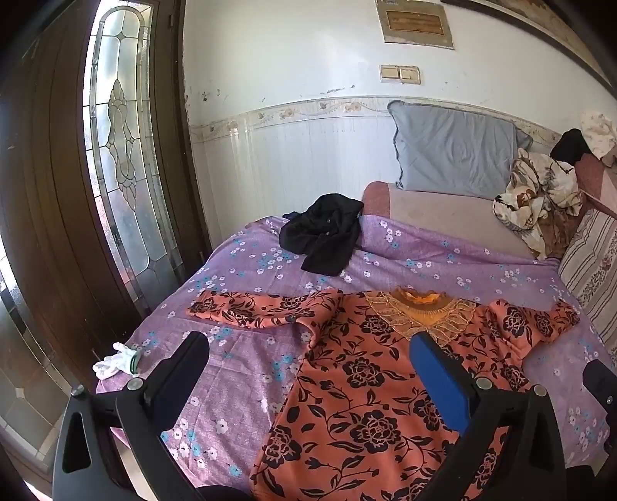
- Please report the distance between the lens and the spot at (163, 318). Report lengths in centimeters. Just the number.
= 56.7
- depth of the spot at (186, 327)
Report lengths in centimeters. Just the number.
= 53.2
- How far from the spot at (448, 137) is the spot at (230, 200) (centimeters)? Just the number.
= 111.6
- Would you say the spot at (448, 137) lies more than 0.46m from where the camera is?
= yes
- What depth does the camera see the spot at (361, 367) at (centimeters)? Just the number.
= 40.4
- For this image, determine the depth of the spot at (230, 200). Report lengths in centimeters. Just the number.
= 123.0
